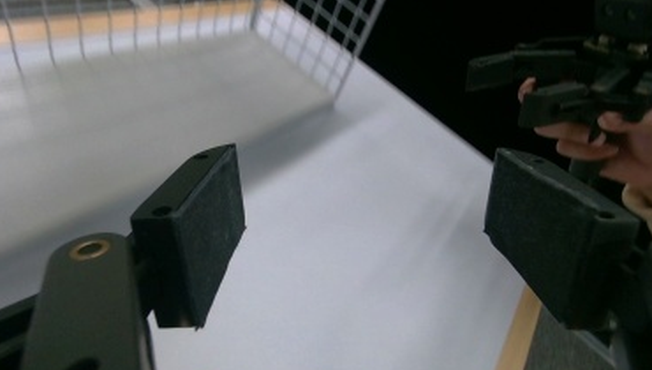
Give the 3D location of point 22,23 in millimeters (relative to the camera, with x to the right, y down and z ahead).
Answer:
(-273, -145, 351)

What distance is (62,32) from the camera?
0.364 metres

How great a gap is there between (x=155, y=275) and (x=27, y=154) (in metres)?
0.270

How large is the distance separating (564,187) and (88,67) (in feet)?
1.280

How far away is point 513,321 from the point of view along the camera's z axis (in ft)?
1.133

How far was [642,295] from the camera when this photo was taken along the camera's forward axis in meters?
0.064

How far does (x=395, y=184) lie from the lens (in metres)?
0.418

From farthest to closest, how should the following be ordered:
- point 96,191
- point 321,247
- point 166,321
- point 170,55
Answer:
point 170,55 > point 321,247 > point 96,191 > point 166,321

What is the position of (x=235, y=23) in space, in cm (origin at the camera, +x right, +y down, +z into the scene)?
(-11.8, -21.0, 49.9)

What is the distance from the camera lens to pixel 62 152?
287 mm

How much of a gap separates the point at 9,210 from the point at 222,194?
0.232 meters

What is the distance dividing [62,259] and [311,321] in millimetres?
231

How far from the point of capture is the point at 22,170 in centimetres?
26.7

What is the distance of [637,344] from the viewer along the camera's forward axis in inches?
2.57

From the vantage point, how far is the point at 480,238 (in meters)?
0.406

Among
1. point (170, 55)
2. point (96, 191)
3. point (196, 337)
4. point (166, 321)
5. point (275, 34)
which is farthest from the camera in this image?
point (275, 34)

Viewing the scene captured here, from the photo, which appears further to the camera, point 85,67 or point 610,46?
point 85,67

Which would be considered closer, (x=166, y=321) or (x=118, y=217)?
(x=166, y=321)

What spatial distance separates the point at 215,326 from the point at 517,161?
222mm

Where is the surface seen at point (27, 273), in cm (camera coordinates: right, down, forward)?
(-17.8, 5.3, 23.4)

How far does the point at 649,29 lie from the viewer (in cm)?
25.1

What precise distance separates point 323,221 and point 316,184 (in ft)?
0.146

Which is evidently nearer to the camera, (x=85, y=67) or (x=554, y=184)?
(x=554, y=184)
